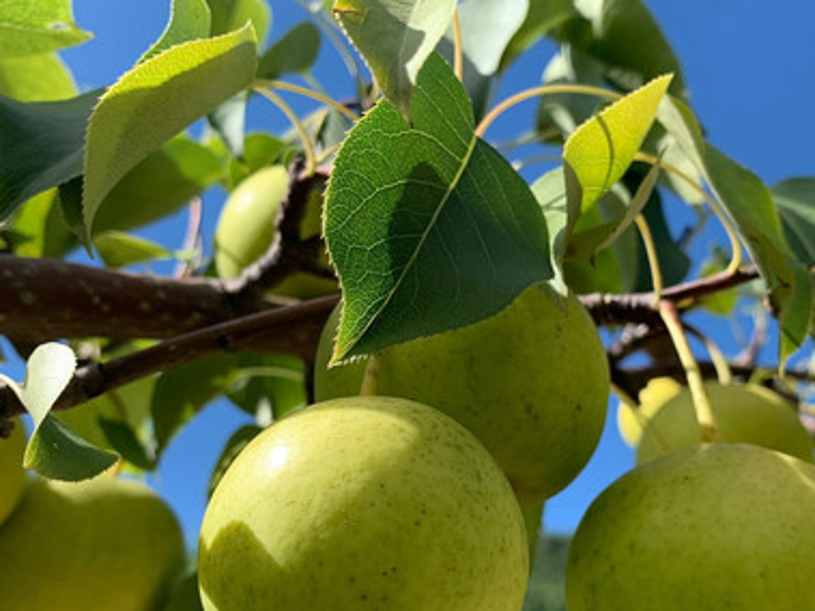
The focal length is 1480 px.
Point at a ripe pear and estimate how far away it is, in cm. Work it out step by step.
Pixel: (366, 556)
Endpoints: (203, 526), (525, 586)
Apparent span = sqrt((525 - 203)^2 + (586 - 526)^2) = 328 px
Actual span: about 6.4 cm
Depth = focal length * actual span / apparent span = 1480 * 6.4 / 328 = 28.9 cm
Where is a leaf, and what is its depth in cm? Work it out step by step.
Pixel: (426, 222)
Endpoints: (416, 336), (441, 59)
Apparent span = sqrt((441 - 416)^2 + (336 - 59)^2) = 278 px
Actual span: about 5.5 cm
Depth = focal length * actual span / apparent span = 1480 * 5.5 / 278 = 29.3 cm
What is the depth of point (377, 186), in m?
0.289
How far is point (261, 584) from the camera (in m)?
0.285
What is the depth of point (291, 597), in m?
0.282
